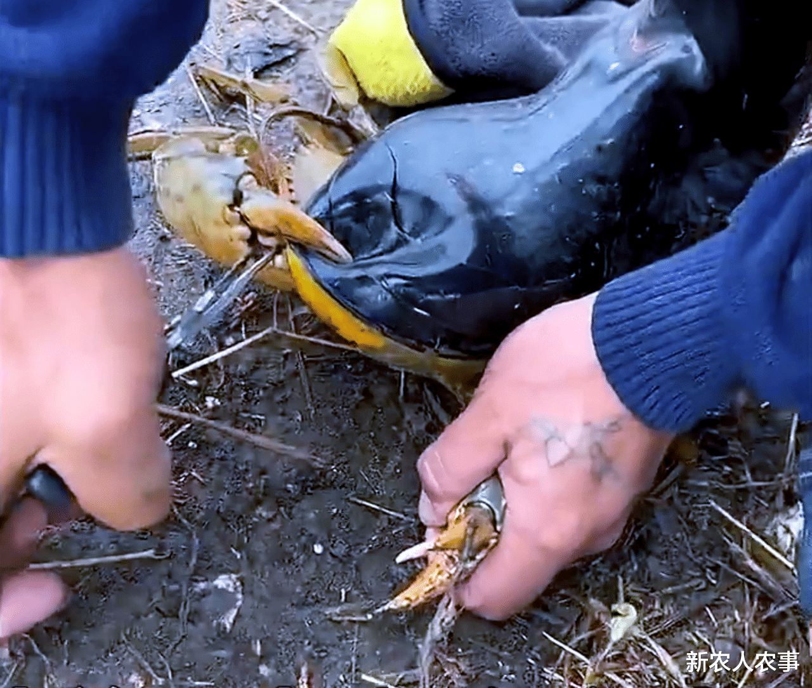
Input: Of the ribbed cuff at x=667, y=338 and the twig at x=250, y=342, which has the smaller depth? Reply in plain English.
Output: That's the ribbed cuff.
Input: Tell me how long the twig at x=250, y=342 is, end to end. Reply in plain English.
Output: Maybe 7.9 cm.
